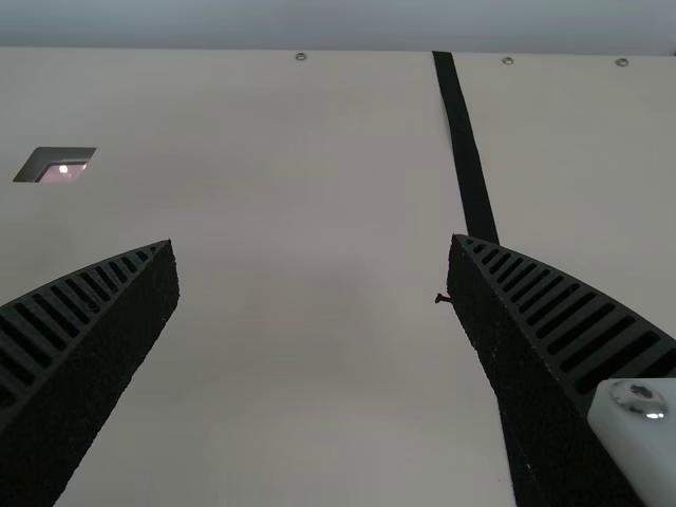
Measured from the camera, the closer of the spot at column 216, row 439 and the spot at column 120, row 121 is the spot at column 216, row 439.
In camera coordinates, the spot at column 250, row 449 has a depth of 24 cm.
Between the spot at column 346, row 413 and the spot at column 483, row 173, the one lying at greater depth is the spot at column 483, row 173.
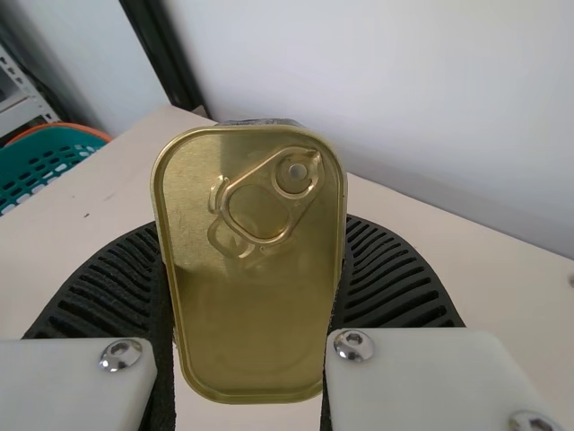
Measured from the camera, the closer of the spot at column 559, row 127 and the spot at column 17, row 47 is the spot at column 559, row 127.
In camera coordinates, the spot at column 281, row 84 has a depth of 45 cm.
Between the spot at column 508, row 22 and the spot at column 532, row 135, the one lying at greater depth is the spot at column 532, row 135.
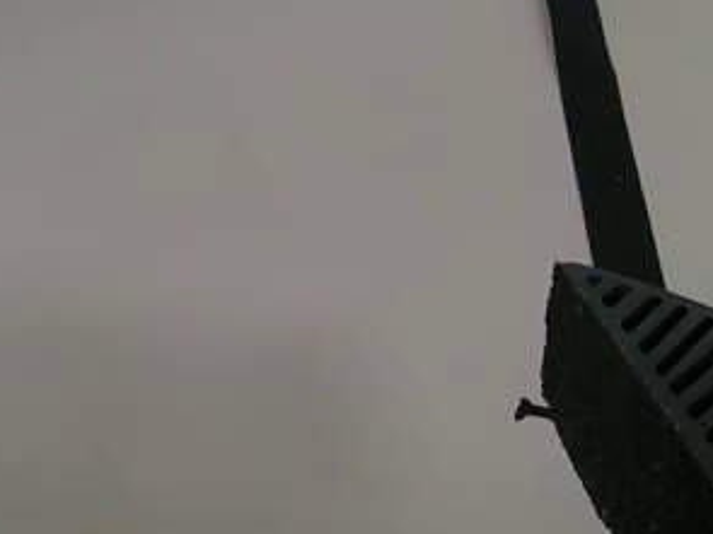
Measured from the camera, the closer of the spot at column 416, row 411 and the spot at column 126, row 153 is the spot at column 416, row 411.
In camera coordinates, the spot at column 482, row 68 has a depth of 42 cm.
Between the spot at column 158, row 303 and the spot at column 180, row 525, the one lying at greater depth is the spot at column 158, row 303.
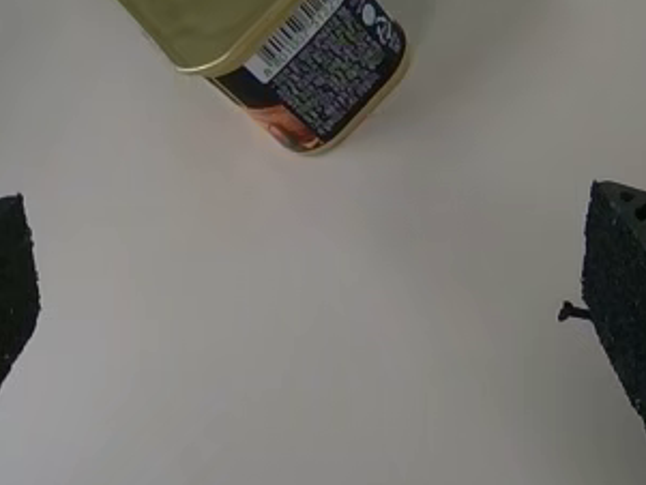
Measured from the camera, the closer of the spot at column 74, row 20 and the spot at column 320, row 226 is the spot at column 320, row 226.
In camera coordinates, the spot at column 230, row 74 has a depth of 22 cm.
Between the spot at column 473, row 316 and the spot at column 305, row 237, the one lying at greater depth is the spot at column 305, row 237.
